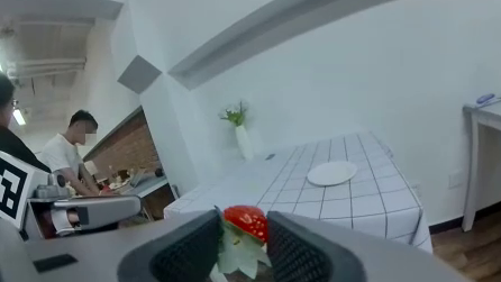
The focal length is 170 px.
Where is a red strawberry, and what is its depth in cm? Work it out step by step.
Pixel: (246, 225)
Edges: (242, 231), (257, 206)
Size in pixels = sqrt((257 - 242)**2 + (231 - 206)**2) = 29 px
Physical size ~ 2.0 cm
Distance from the camera = focal length * physical size / size in pixels = 170 * 2.0 / 29 = 11.7 cm
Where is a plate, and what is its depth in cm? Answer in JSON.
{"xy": [331, 173], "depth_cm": 46.4}
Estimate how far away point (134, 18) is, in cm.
89.0
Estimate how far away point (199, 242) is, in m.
0.085
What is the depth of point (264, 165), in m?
0.764
